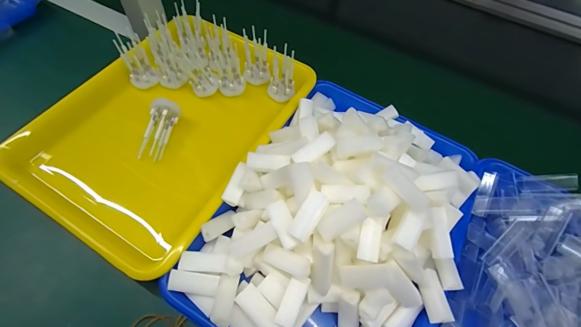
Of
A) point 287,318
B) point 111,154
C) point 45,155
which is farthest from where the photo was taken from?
point 111,154

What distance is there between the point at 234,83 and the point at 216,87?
0.086 feet

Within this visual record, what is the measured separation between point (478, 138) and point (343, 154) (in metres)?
1.776

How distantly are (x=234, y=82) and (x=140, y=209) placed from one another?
0.271 meters

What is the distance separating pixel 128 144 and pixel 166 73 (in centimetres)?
12.7

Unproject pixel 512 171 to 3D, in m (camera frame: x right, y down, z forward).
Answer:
(0.268, 0.010, 0.368)

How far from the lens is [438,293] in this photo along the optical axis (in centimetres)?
28.5

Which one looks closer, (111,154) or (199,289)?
(199,289)

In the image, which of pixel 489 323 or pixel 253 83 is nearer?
pixel 489 323

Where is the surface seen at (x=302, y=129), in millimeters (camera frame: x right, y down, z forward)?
(13, -36, 323)

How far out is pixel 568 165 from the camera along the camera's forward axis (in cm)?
173.1

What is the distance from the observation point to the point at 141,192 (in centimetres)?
50.0

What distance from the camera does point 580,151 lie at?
1683 millimetres

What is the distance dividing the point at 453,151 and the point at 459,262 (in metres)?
0.138

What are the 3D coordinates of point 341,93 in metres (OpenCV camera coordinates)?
(0.072, -0.099, 0.430)

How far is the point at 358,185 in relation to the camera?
11.18 inches

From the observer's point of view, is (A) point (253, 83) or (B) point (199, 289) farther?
(A) point (253, 83)

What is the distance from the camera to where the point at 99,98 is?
0.401m

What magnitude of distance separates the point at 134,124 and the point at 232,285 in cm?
29.4

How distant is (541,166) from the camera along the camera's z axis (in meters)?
1.677

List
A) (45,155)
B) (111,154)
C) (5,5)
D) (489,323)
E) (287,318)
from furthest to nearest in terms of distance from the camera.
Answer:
(5,5), (111,154), (45,155), (489,323), (287,318)

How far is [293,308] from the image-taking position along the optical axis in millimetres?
263

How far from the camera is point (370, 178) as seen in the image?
0.281m
